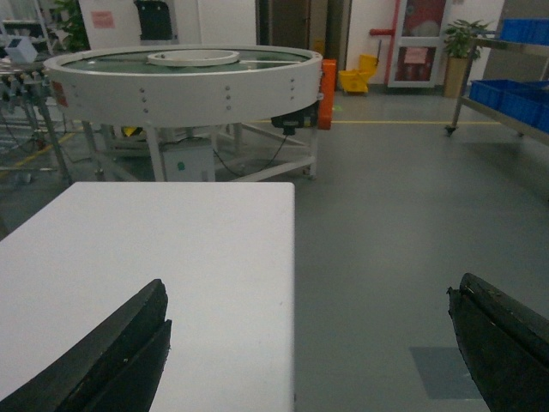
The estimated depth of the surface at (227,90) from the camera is 162.7 cm.
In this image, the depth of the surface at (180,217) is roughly 64.3 cm.
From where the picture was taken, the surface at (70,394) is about 6.1 cm away.
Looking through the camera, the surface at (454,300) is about 9.6 cm away.
